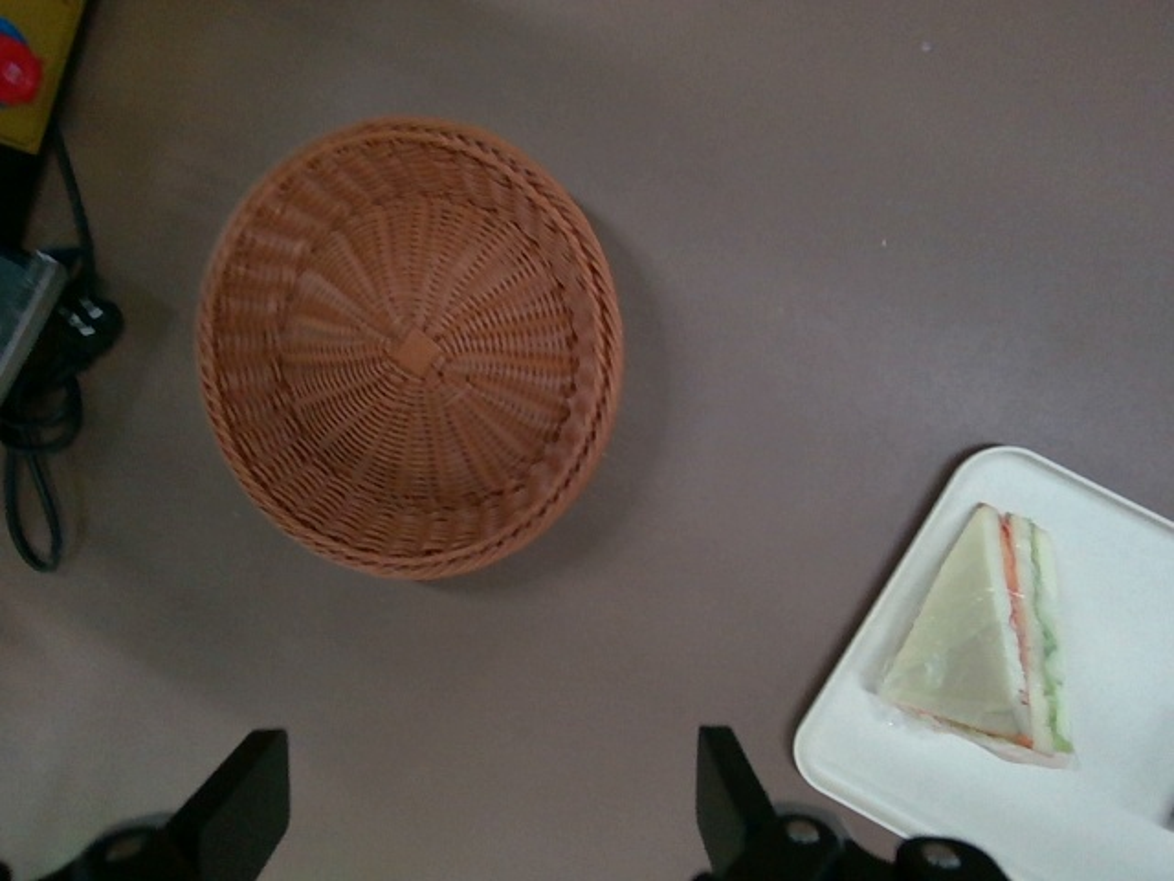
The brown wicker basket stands 5.6 centimetres high.
